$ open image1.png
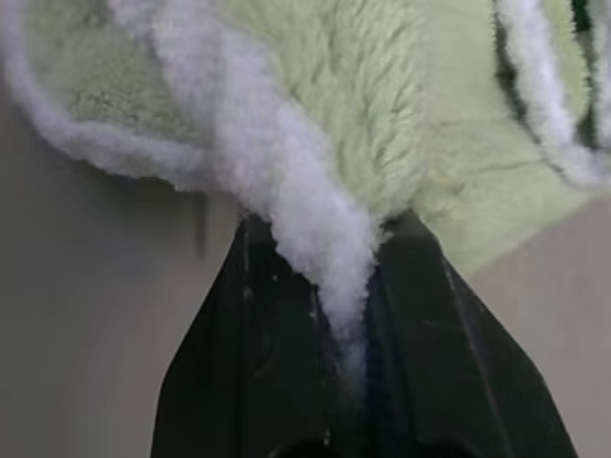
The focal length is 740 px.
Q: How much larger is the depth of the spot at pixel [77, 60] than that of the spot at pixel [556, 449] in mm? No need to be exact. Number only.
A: 23
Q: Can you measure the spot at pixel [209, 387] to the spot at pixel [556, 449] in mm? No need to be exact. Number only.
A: 30
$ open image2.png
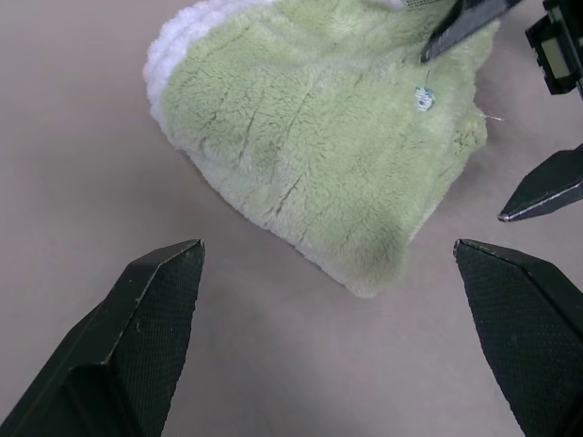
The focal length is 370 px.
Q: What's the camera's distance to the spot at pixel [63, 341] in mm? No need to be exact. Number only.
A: 61
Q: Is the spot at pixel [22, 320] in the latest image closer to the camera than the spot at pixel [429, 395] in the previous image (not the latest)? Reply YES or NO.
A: NO
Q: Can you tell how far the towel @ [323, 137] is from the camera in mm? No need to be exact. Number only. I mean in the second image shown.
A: 128
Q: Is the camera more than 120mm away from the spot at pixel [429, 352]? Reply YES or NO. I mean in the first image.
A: NO
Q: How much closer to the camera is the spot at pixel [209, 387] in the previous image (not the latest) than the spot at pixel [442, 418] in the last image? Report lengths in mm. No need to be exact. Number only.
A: 81
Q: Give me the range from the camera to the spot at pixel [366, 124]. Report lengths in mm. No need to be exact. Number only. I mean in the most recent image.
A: 134
